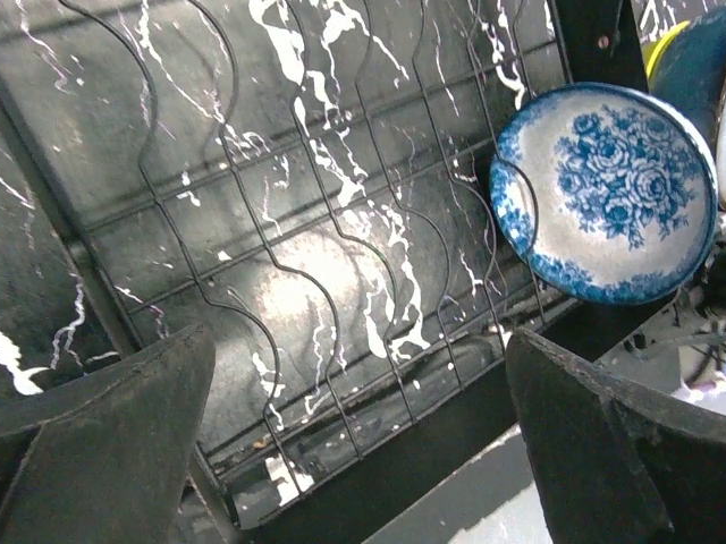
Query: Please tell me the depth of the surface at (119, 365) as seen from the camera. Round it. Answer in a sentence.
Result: The surface at (119, 365) appears at a camera distance of 11cm.
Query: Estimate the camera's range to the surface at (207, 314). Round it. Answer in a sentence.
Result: The estimated depth of the surface at (207, 314) from the camera is 24cm.
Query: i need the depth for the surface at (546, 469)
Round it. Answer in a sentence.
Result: The depth at the surface at (546, 469) is 11cm.
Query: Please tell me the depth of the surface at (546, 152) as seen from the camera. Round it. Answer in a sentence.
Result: From where the picture was taken, the surface at (546, 152) is about 28cm away.
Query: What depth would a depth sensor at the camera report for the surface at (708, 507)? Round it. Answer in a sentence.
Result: By my estimate, the surface at (708, 507) is 6cm from the camera.
